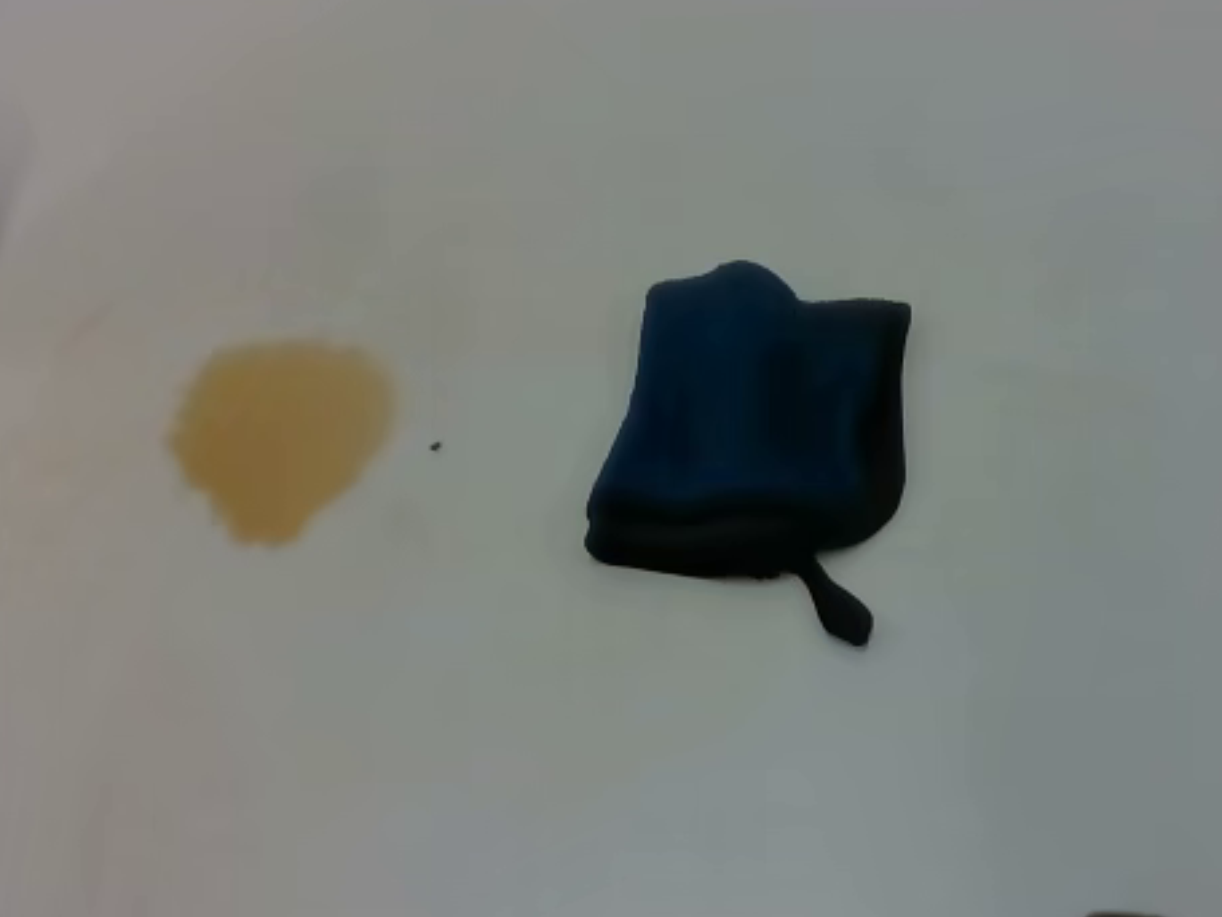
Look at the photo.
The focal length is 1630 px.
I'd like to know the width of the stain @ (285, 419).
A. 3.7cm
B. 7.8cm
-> B.
